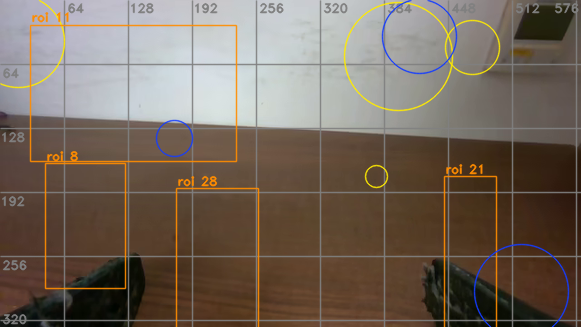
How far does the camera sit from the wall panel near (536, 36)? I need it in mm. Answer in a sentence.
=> The depth of the wall panel near (536, 36) is 506 mm.
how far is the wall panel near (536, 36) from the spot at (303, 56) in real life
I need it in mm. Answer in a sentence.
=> distance from the spot at (303, 56) to the wall panel near (536, 36) is roughly 405 mm
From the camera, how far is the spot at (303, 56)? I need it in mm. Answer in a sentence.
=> The camera sees the spot at (303, 56) at a depth of 560 mm.
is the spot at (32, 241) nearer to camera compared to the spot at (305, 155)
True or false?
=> True
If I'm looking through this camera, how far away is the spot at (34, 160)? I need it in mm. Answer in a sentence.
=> The range from the camera to the spot at (34, 160) is 481 mm.
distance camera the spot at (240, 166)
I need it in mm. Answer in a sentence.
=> From the lens, the spot at (240, 166) is about 485 mm away.
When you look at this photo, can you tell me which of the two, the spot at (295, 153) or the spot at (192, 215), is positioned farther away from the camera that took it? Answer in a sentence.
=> Comparing the spot at (192, 215) and the spot at (295, 153), the more distant object is the spot at (295, 153).
